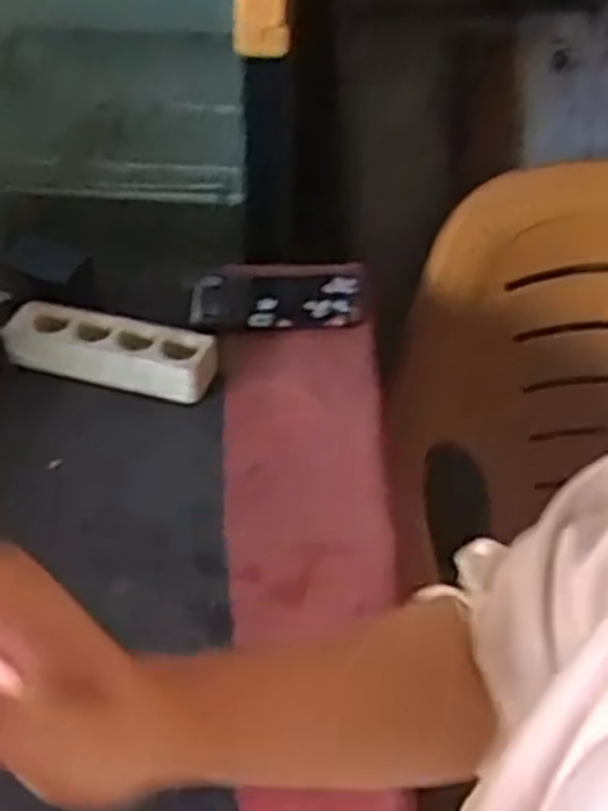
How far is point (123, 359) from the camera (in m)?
0.88
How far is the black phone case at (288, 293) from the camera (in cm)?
97.5
